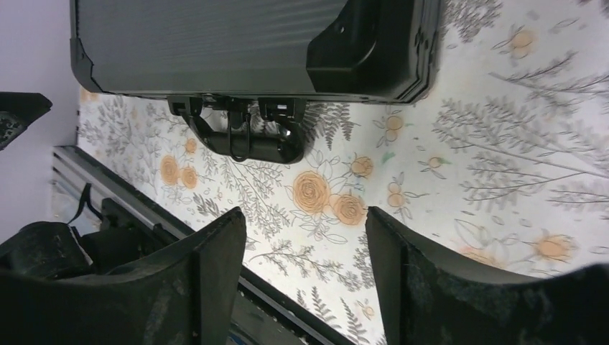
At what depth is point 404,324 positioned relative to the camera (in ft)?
0.30

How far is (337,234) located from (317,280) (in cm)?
5.2

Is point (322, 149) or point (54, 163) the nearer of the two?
point (322, 149)

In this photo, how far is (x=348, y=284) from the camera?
27.8 centimetres

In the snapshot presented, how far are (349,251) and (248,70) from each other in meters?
0.17

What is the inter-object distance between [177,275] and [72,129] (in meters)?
0.69

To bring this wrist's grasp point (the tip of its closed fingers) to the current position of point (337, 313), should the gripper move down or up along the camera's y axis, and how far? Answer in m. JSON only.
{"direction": "down", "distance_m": 0.110}

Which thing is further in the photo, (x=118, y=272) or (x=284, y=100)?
(x=284, y=100)

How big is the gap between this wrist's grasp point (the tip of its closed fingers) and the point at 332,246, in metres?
0.14

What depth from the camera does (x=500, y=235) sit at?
211 mm

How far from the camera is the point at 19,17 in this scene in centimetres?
48.7

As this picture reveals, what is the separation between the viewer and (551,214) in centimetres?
19.5

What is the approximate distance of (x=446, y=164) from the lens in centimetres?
22.5

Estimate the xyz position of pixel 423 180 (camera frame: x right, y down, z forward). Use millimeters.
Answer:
(88, 3, 235)

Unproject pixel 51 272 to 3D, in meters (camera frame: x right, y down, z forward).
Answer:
(-0.277, 0.104, 0.332)

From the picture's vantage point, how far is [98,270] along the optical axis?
0.38 metres

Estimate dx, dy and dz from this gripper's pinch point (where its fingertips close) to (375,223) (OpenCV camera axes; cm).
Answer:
(3.0, 0.2, -1.8)

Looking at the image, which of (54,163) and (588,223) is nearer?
(588,223)

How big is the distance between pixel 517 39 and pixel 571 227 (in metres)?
0.12

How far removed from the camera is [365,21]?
0.15 meters

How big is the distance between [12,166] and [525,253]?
764 millimetres

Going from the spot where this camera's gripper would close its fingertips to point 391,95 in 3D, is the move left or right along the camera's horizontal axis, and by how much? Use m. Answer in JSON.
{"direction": "right", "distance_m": 0.048}

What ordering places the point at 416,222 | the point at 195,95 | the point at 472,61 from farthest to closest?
1. the point at 195,95
2. the point at 416,222
3. the point at 472,61

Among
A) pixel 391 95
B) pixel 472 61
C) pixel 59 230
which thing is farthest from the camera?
pixel 59 230

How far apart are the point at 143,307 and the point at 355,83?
13.5 centimetres

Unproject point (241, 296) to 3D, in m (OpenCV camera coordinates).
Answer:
(-0.075, 0.137, 0.353)

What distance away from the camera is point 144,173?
43.4 cm
